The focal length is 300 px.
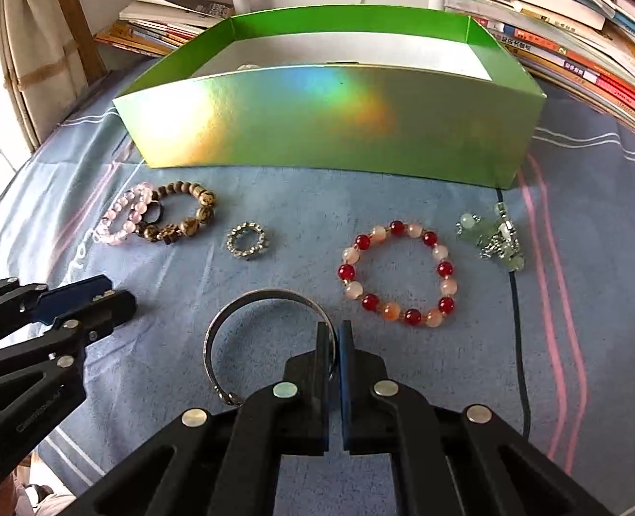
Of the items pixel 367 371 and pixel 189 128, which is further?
pixel 189 128

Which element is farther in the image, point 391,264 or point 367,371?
point 391,264

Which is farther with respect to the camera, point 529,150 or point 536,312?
point 529,150

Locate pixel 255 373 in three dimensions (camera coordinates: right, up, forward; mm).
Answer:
(-28, -52, 125)

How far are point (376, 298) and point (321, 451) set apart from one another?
8.1 centimetres

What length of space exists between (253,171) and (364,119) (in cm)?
8.6

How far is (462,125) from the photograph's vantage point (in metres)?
0.134

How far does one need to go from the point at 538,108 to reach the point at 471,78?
41 mm

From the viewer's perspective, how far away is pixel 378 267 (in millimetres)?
147

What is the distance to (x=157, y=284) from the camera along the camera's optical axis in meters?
0.157

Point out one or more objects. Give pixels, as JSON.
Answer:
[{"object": "thin silver metal bangle", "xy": [242, 308]}]

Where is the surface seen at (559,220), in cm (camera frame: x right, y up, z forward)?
(15.4, 2.4, 14.5)

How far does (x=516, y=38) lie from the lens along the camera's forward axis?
0.206 meters

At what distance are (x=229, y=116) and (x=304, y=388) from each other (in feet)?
0.509

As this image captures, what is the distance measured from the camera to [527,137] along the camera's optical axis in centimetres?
12.6

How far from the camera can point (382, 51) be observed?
26.7 centimetres

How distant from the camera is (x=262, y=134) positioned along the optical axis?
0.559ft

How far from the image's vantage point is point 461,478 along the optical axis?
5.4cm
